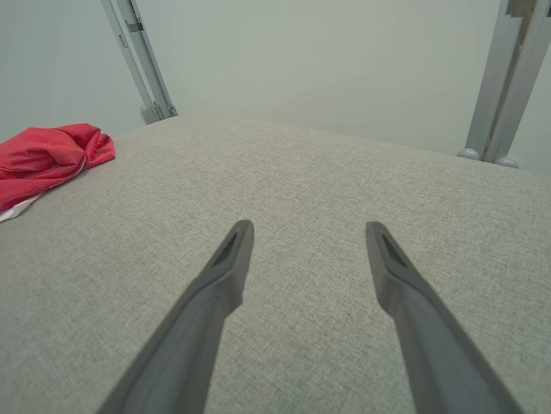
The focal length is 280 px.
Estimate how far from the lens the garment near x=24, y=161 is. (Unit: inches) about 13.1 in
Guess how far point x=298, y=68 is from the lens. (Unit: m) about 0.660 m
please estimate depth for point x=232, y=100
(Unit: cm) about 86.3 cm
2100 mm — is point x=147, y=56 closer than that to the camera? yes
